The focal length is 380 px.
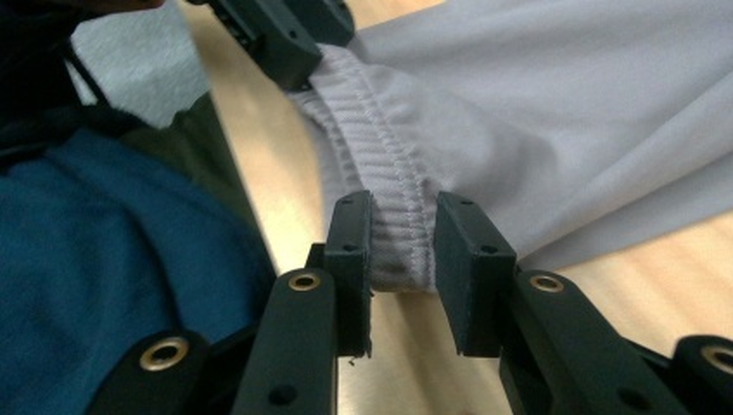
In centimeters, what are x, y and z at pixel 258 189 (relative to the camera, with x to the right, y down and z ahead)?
(-4.8, -0.9, 17.0)

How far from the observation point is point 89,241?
19.1 cm

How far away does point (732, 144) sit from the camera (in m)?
0.13

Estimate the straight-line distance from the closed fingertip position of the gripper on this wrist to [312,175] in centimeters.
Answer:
7.2

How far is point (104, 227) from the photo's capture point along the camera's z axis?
19.7 centimetres

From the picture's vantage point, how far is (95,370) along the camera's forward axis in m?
0.16

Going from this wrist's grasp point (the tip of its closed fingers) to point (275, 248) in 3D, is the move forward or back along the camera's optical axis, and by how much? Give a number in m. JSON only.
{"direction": "forward", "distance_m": 0.042}

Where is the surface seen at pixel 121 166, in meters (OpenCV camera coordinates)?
(-0.151, -0.026, 0.231)

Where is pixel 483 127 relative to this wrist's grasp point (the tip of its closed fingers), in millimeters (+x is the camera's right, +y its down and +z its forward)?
(34, -38, 24)

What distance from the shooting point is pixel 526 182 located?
0.13 meters

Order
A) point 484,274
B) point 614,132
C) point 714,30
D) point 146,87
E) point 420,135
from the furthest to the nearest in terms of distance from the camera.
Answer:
1. point 146,87
2. point 714,30
3. point 614,132
4. point 420,135
5. point 484,274

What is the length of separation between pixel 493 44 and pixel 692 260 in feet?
0.39

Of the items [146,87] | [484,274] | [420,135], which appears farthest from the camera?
[146,87]

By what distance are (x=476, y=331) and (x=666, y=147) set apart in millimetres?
110

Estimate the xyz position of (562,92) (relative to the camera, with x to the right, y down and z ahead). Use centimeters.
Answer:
(8.6, -5.0, 16.2)

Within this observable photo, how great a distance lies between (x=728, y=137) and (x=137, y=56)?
132.6cm

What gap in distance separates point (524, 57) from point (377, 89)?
3.39 inches

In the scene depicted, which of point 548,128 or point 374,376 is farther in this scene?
point 548,128

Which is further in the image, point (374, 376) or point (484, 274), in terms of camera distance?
point (374, 376)

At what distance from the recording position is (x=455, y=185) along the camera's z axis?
0.12m

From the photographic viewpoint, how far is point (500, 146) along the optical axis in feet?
0.43

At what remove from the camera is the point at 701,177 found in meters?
0.13

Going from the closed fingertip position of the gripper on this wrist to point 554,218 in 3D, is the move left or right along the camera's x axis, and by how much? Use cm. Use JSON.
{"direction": "right", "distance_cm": 5.2}

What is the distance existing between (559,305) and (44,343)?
20.4 centimetres

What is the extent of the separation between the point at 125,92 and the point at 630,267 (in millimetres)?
1214

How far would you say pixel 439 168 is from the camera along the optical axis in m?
0.11

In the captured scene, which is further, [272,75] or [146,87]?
[146,87]
